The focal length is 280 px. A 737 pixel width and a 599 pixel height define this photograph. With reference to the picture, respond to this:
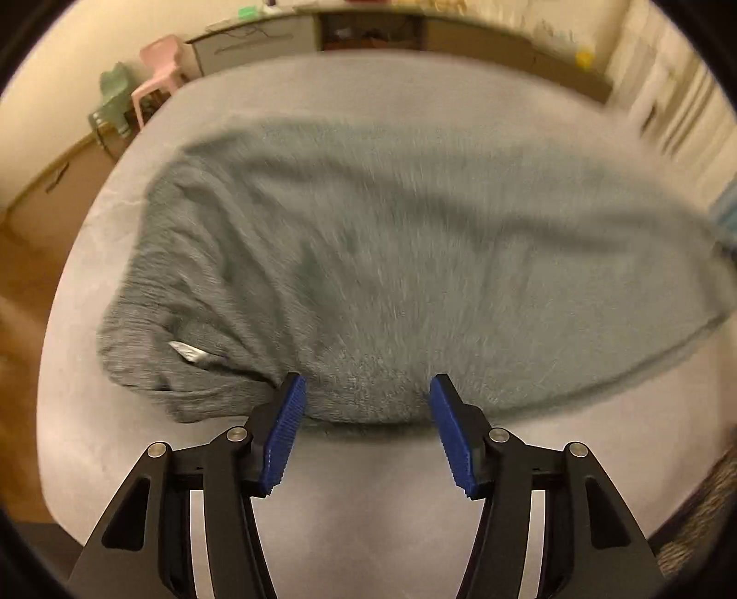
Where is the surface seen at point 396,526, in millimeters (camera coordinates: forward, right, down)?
(138, 20, 136)

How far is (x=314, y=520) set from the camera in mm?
143

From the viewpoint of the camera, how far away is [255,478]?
6.4 cm

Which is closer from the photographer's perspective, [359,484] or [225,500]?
[225,500]

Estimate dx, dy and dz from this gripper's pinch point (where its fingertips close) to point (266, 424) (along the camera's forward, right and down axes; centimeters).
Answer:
(-4.6, -3.2, 0.4)

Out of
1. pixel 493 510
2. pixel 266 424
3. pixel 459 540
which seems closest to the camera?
pixel 493 510

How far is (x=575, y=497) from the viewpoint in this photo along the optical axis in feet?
0.153

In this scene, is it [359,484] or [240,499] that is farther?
[359,484]

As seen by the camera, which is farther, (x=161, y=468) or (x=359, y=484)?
(x=359, y=484)

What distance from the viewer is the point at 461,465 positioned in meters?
0.075

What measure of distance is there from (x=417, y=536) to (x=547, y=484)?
0.383 ft

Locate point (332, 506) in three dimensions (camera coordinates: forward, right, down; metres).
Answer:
(0.147, -0.020, 0.124)

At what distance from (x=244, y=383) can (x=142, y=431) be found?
126 mm

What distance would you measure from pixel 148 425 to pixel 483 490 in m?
0.235

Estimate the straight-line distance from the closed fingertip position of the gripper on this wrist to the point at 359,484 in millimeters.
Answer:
78

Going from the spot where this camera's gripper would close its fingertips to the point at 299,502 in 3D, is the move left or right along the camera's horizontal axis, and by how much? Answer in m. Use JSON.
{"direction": "left", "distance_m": 0.041}

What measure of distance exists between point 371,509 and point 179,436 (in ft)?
0.482

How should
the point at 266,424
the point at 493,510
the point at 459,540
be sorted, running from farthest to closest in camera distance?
the point at 459,540 > the point at 266,424 > the point at 493,510

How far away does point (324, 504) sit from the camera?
0.147 meters

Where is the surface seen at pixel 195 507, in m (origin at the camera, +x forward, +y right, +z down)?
(0.144, -0.125, 0.147)

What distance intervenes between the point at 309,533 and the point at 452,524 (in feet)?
0.299

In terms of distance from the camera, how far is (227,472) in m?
0.061

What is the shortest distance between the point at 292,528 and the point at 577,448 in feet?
0.553

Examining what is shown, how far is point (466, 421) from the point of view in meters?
0.087

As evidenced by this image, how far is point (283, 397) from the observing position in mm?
102

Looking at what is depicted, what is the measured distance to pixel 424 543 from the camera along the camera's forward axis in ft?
0.430
